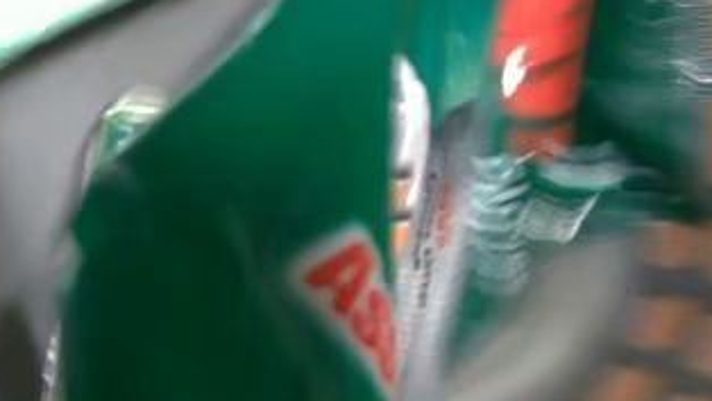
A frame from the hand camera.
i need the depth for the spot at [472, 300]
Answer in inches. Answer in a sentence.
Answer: The estimated depth of the spot at [472, 300] from the camera is 8.7 inches.
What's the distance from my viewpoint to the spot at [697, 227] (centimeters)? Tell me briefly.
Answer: The spot at [697, 227] is at a depth of 22.2 centimeters.
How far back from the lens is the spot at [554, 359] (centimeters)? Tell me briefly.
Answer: The depth of the spot at [554, 359] is 23.5 centimeters.
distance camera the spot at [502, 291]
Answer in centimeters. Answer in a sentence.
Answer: The range from the camera to the spot at [502, 291] is 22.5 centimeters.
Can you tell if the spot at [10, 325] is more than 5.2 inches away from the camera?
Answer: Yes.
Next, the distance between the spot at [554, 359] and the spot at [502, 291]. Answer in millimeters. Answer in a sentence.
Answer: In the real scene, the spot at [554, 359] and the spot at [502, 291] are separated by 31 millimeters, point to point.
